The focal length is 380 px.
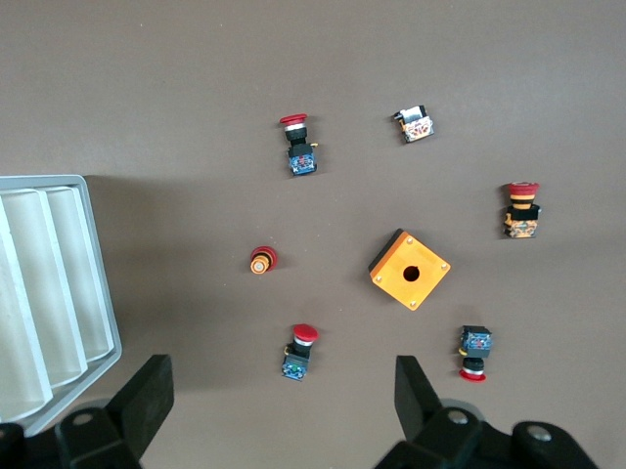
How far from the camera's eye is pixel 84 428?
100 millimetres

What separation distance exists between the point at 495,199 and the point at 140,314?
21.86 inches

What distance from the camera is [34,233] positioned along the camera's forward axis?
0.455 meters

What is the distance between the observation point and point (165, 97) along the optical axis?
0.522m

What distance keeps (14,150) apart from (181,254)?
0.280 m

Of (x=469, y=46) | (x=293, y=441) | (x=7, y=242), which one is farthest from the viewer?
(x=293, y=441)

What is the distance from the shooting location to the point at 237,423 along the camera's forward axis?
61.5 cm

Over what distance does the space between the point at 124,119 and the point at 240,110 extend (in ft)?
0.541

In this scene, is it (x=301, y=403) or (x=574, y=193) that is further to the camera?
(x=301, y=403)

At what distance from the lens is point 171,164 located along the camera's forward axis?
53.9cm

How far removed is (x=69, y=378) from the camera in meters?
0.485

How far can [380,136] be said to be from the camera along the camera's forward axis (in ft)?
1.714

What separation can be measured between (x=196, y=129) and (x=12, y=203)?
23.4cm

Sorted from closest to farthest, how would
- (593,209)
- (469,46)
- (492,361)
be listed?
(469,46) → (593,209) → (492,361)

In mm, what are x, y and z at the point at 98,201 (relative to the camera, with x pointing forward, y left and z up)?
(553, 320, 54)

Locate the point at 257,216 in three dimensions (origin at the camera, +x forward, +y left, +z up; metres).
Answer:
(0.549, 0.084, 0.032)

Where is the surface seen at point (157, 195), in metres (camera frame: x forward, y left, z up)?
(0.549, 0.229, 0.062)

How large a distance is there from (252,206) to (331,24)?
0.266 metres

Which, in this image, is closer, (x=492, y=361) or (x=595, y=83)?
(x=595, y=83)

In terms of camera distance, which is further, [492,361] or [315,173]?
[492,361]

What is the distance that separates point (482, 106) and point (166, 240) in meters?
0.485

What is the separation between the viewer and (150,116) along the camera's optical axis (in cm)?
52.7

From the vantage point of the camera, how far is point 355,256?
556mm
